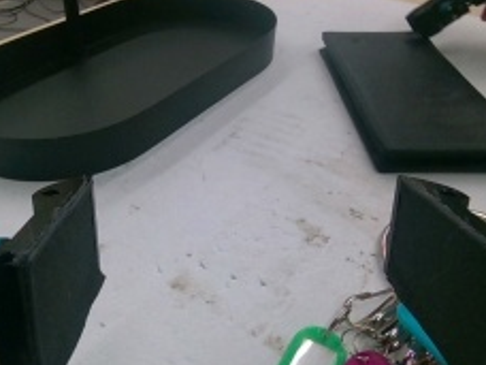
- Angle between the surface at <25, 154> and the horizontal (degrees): 88°
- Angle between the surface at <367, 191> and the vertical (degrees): 90°
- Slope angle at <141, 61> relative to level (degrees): 0°
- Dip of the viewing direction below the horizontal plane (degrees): 38°
